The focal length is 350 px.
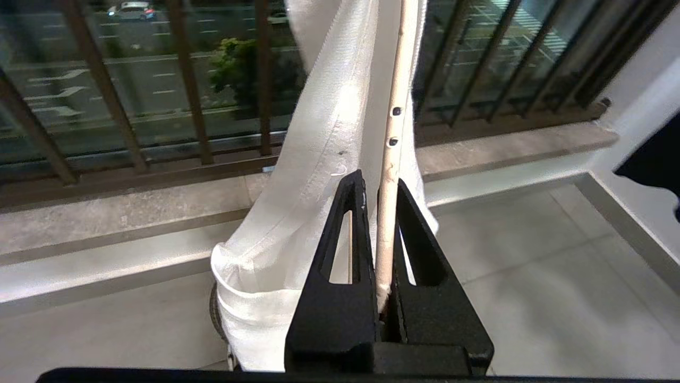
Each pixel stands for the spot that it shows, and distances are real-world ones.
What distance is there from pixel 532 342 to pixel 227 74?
3.364 feet

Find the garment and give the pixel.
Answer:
(319, 159)

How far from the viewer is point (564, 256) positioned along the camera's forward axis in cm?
112.3

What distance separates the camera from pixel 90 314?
85.1 centimetres

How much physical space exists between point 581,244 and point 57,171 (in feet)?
4.85

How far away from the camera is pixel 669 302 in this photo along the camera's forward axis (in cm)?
107.0

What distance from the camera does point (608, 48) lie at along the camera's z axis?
0.93m

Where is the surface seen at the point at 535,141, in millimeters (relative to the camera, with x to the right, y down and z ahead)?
(607, -168, 1054)

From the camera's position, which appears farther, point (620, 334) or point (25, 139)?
point (620, 334)

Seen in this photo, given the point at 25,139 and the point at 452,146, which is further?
the point at 452,146

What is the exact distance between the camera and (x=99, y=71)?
540 mm

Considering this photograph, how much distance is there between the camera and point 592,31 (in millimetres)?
866

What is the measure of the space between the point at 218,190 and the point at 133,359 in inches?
17.73

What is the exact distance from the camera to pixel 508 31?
781mm

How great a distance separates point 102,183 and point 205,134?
0.761 ft

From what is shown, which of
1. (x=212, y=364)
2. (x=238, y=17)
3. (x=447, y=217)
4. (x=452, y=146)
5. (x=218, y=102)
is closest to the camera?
(x=238, y=17)

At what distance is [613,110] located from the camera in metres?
1.12

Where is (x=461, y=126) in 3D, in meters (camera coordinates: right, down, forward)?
(0.344, -0.196, 0.961)
